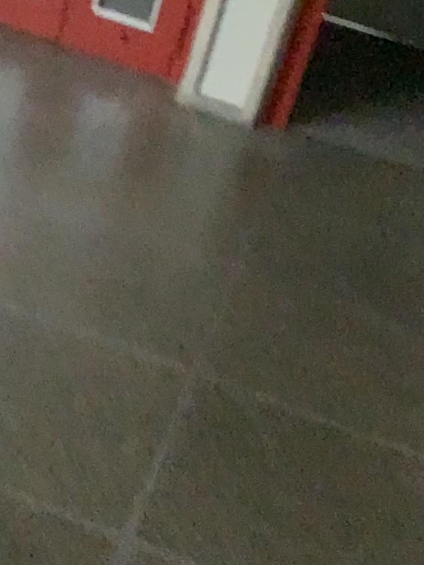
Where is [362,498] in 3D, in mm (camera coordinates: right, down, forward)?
(346, 500, 2569)

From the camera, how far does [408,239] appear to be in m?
4.04

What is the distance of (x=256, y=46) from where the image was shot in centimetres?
445

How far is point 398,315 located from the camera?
3.45m

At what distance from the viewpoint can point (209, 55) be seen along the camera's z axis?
15.2ft

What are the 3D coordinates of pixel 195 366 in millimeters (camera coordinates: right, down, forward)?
(-46, 219, 2839)

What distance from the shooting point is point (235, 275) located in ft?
11.1

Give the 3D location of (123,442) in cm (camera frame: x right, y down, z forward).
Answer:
(-20, 37, 247)

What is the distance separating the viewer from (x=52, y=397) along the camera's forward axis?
100 inches

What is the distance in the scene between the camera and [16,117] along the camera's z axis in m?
4.00

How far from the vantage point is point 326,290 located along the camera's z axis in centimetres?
347

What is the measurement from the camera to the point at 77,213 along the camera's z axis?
3441 millimetres
